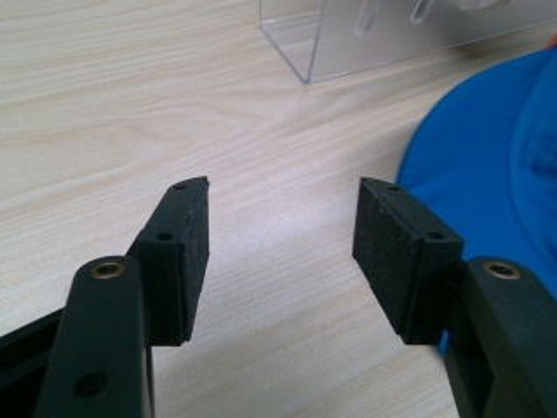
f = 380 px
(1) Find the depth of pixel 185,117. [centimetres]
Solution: 19.3 centimetres or so.
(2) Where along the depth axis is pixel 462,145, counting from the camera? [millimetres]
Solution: Maybe 177 millimetres.
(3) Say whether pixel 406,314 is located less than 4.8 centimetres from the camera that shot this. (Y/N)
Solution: N
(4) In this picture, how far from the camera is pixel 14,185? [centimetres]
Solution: Approximately 15.8 centimetres.
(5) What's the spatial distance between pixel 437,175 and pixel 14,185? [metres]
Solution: I get 0.188 metres.
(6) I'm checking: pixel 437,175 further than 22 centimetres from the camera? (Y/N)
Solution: N
